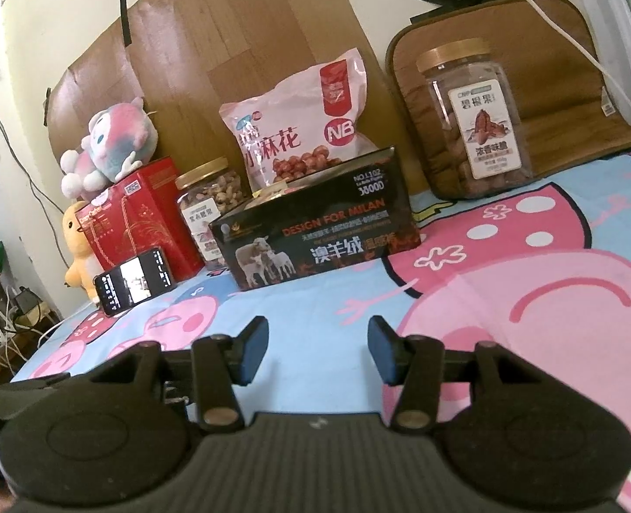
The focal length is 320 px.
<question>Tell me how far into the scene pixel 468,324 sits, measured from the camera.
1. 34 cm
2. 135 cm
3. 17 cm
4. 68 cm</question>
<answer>3. 17 cm</answer>
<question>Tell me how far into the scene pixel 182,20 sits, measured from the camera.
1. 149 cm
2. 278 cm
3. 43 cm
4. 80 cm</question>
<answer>3. 43 cm</answer>
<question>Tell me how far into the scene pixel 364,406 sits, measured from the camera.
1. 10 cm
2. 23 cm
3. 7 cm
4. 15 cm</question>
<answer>4. 15 cm</answer>
